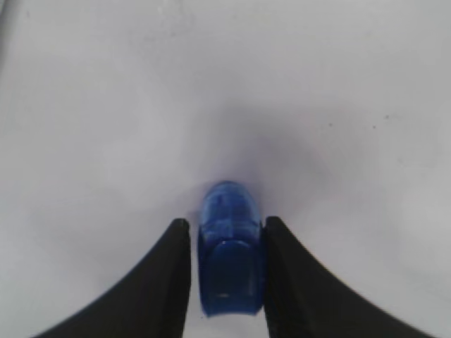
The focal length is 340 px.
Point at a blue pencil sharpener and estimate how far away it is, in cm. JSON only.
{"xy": [227, 261], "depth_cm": 9.8}
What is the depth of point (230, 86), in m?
0.12
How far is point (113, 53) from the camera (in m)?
0.11
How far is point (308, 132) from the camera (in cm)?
12.1
